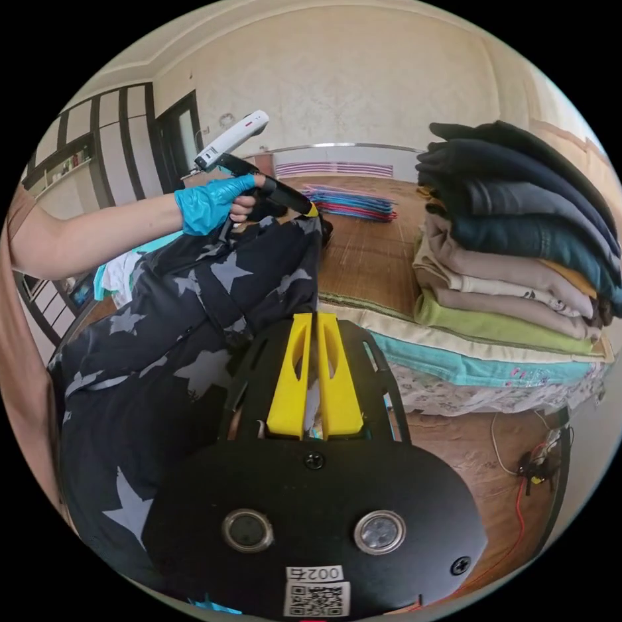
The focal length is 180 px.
Depth-wise, the spot at pixel (437, 343) or the spot at pixel (328, 150): which comes first? -> the spot at pixel (437, 343)
Depth-wise, the spot at pixel (329, 265) or the spot at pixel (378, 201): which comes first? -> the spot at pixel (329, 265)
Depth-wise, the spot at pixel (392, 253) or the spot at pixel (277, 172): which comes first? -> the spot at pixel (392, 253)
